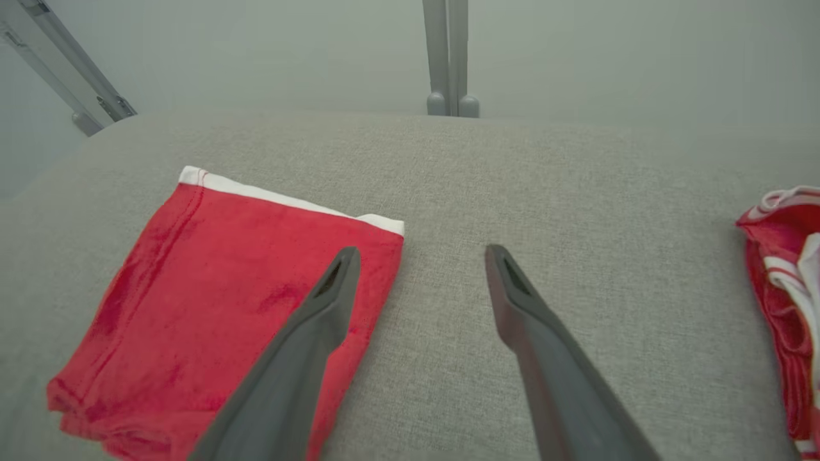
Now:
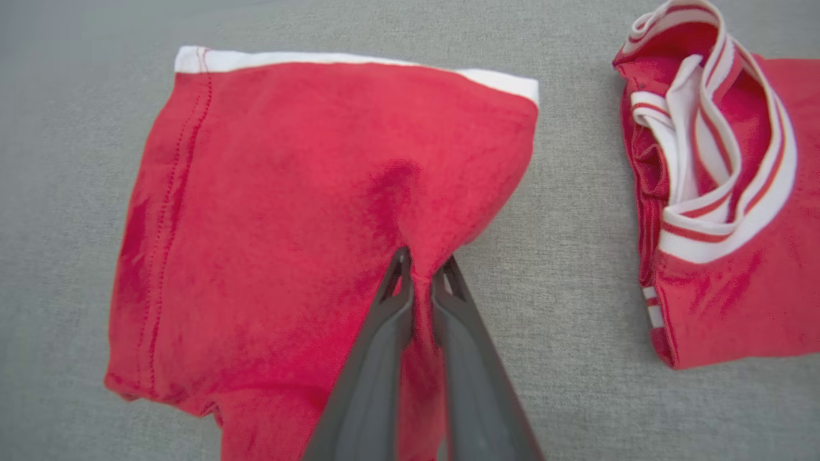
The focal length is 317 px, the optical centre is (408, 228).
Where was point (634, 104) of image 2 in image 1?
[768, 267]
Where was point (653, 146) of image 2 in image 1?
[792, 308]
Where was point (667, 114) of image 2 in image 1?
[801, 281]
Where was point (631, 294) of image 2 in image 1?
[779, 444]
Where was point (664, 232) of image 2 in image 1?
[816, 391]
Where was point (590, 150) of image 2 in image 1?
[724, 298]
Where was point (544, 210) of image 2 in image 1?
[690, 349]
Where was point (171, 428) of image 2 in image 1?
out of view
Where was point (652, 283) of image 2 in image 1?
[809, 437]
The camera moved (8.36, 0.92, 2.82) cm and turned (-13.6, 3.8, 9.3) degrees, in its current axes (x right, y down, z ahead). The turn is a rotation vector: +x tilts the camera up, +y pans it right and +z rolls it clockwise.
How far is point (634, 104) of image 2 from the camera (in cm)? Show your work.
Same point in image 1: (768, 267)
Lens distortion: too large to triangulate
Estimated depth ≈ 15.9 cm
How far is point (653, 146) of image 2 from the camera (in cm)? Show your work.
Same point in image 1: (792, 308)
Lens distortion: too large to triangulate
Estimated depth ≈ 15.1 cm
